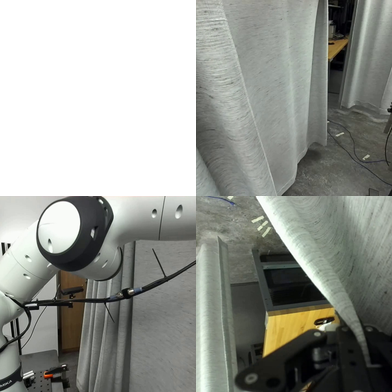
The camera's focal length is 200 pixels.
Q1. Q: distance between the spot at (322, 361) and the spot at (217, 315), in feet? A rough figure will do.
A1. 4

Q2. Estimate how far the spot at (233, 204) lies from the spot at (304, 287) in the physical scene. Give it in feet. A rough figure will do.
A2. 3

Q3. Which one is more distant from the lens: the spot at (304, 287) or the spot at (233, 204)?
A3. spot at (304, 287)

Q4. Would you say the spot at (198, 254) sits under 10 ft away from the camera?
A4. yes

